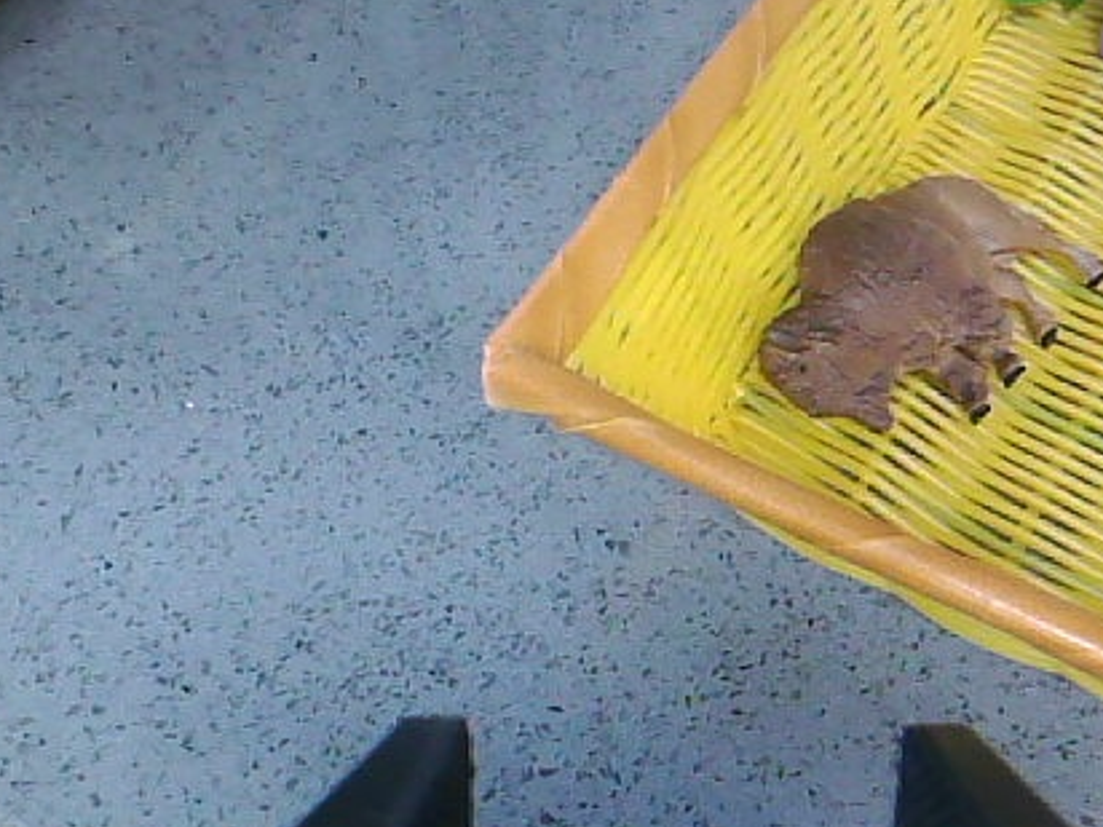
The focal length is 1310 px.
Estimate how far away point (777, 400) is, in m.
0.319
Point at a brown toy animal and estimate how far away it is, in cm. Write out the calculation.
Position in the image: (911, 282)
Opposite edges: (807, 243), (1018, 375)
Size in pixels = sqrt((1018 - 807)**2 + (375 - 243)**2) = 249 px
Physical size ~ 5.9 cm
Distance from the camera = focal length * physical size / size in pixels = 1310 * 5.9 / 249 = 31.0 cm
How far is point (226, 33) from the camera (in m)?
0.394
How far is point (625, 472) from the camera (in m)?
0.326
